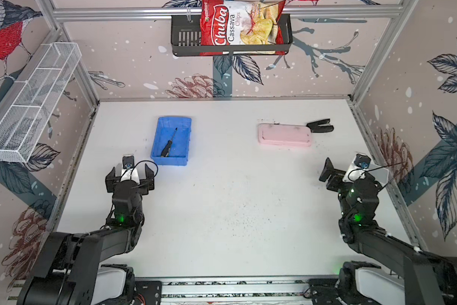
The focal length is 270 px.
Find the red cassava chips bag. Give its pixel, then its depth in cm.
(225, 21), 88.6 cm
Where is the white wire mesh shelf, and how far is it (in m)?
(34, 96), 0.814 m
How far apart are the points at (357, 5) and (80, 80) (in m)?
1.10
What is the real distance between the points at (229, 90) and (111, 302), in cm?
88.3
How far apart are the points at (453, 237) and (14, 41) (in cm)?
138.1
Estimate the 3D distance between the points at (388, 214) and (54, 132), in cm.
118.3
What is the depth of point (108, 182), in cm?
80.3
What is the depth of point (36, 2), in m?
0.89
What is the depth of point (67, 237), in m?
0.49
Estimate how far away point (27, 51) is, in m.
0.86
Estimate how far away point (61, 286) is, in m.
0.41
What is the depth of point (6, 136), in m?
0.70
